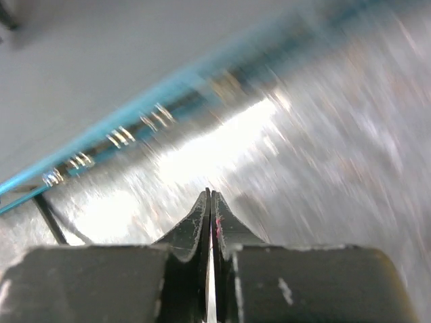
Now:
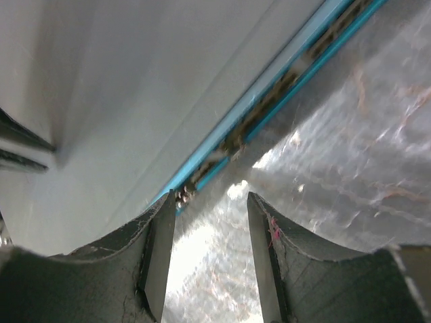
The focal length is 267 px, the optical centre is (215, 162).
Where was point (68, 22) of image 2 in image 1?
out of view
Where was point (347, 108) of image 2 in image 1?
[337, 84]
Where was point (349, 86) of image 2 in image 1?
[345, 65]
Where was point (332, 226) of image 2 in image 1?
[287, 187]
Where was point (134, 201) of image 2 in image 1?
[102, 105]
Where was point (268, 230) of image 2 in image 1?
on the gripper
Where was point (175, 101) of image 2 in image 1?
[188, 13]
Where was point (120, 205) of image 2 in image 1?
[83, 106]
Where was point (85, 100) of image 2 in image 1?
out of view
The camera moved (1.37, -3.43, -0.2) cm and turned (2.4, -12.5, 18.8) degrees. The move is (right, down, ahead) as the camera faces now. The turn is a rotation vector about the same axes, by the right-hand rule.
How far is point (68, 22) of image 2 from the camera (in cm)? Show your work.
In image 1: out of view, so can't triangulate
Depth ≈ 19.5 cm
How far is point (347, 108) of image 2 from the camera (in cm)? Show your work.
In image 1: (337, 84)
Lens distortion: small
Without the rotation = (337, 84) rotated by (-2.4, 12.5, -18.8) degrees = (377, 38)
Shift in y = 38 − 108 = -70 px
Pixels from centre = 38 − 162 = -124 px
Depth = (focal length × move down − pixels from centre × move ahead) ÷ shift = (267 × (-3.43) − (-124) × (-0.2)) ÷ (-70) = (-915.81 − 24.8) ÷ (-70) = -940.61 ÷ (-70) = 13.4 cm
